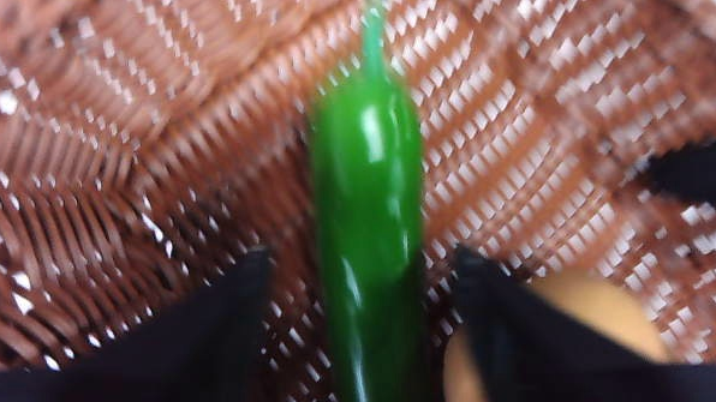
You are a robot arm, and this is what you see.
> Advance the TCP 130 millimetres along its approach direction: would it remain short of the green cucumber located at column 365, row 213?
no
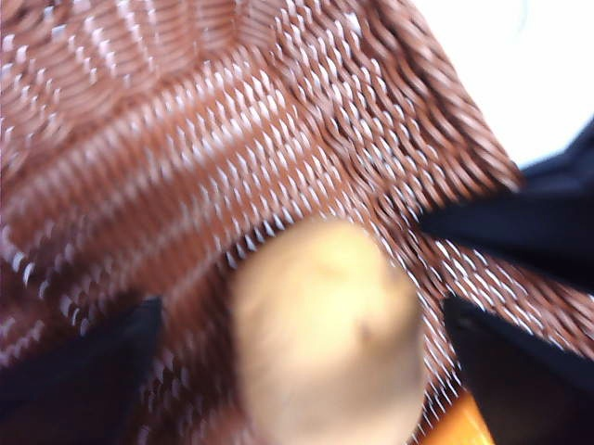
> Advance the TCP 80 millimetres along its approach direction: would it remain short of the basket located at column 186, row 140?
no
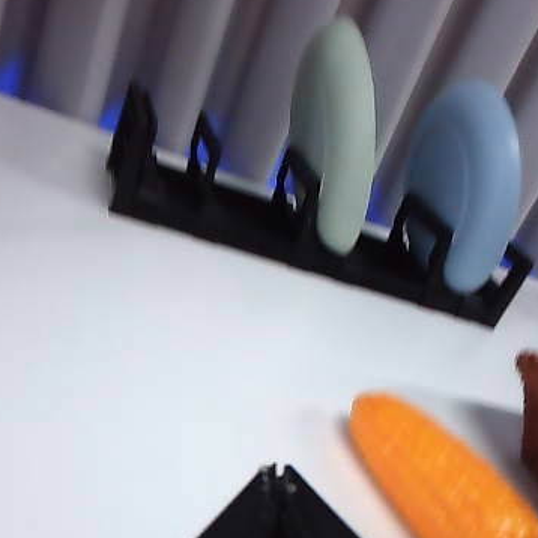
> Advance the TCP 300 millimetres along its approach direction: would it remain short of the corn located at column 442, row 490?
no
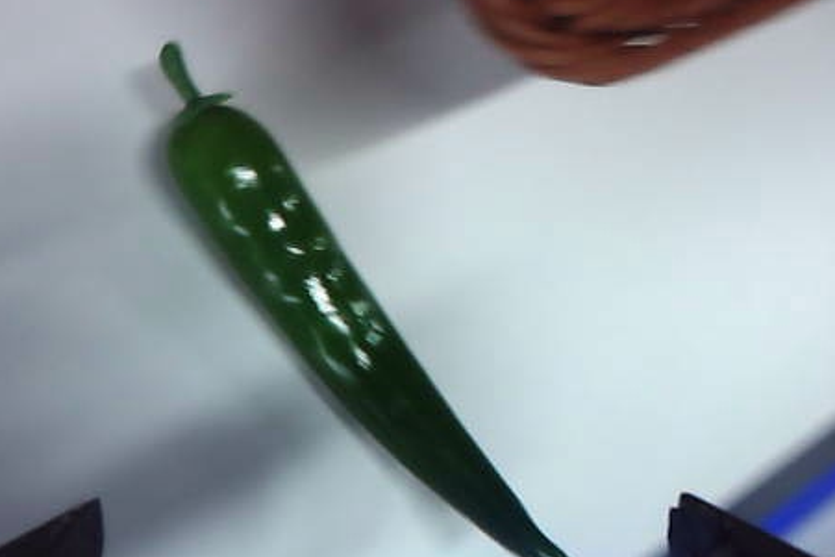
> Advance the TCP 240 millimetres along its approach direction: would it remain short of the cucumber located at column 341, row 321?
no
